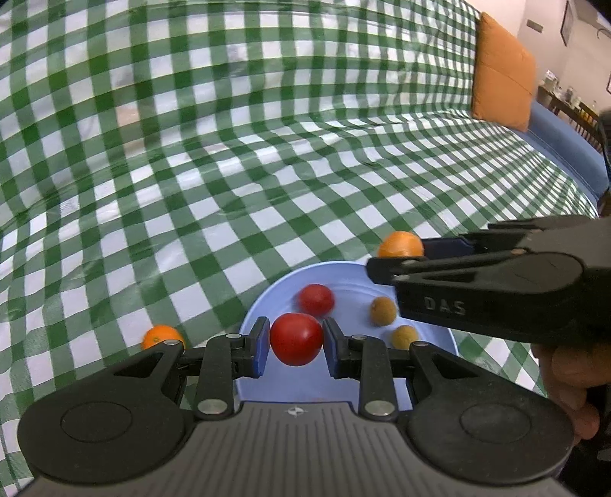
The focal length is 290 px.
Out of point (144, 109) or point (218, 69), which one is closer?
point (144, 109)

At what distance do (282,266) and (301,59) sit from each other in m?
0.385

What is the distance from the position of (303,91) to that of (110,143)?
1.155ft

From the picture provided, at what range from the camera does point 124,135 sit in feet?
1.109

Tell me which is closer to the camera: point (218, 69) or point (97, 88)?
point (97, 88)

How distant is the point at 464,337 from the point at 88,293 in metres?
0.411

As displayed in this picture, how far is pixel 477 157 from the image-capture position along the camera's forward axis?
0.570 meters

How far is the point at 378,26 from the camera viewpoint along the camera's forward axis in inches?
17.69

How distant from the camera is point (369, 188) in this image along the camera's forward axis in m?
0.400

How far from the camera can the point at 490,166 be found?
55.7 centimetres

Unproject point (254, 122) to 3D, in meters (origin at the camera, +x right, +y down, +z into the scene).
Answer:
(-0.076, -0.236, 0.463)

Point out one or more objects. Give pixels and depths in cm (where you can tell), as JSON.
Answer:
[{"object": "light blue plate", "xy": [260, 310]}, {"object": "orange cushion", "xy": [500, 88], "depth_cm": 71.7}, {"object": "red tomato", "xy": [297, 338], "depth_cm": 14.1}]

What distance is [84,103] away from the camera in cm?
26.9

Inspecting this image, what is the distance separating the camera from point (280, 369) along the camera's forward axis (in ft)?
0.746

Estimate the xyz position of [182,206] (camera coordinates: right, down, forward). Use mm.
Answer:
(-148, -63, 341)

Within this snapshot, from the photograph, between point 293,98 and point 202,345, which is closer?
point 202,345

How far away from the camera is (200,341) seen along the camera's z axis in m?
0.241

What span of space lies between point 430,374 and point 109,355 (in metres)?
0.265
